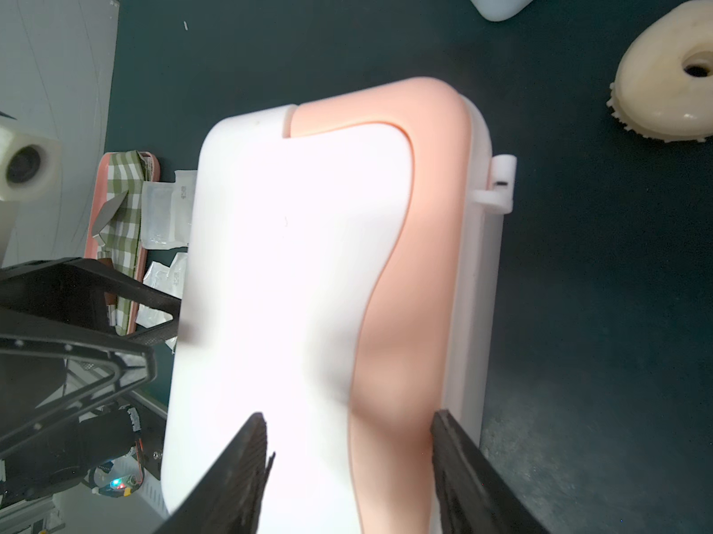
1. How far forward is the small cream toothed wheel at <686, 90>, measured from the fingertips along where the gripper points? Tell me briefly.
About 0.124 meters along the axis.
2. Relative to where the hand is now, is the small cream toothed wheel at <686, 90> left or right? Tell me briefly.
Right, no doubt.
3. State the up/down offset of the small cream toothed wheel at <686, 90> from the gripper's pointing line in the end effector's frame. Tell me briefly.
I'd say 0.093 meters up.
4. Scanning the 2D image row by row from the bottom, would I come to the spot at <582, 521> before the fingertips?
Yes.
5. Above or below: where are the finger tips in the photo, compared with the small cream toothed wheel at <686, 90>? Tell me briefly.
In the photo, the finger tips are below the small cream toothed wheel at <686, 90>.
